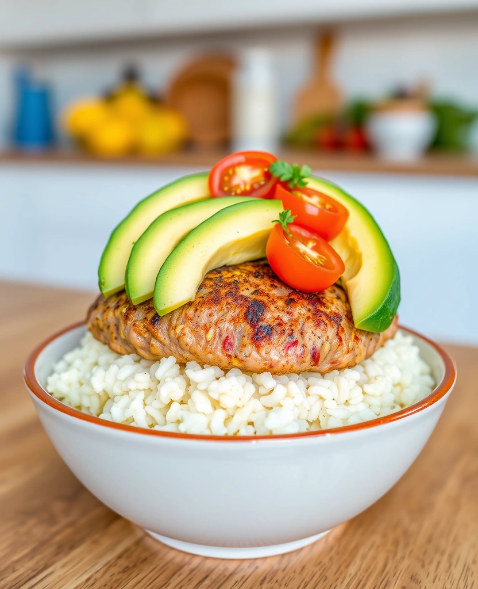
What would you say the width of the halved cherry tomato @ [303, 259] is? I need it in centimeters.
2.2 centimetres

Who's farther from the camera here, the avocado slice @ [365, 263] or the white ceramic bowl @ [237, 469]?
the avocado slice

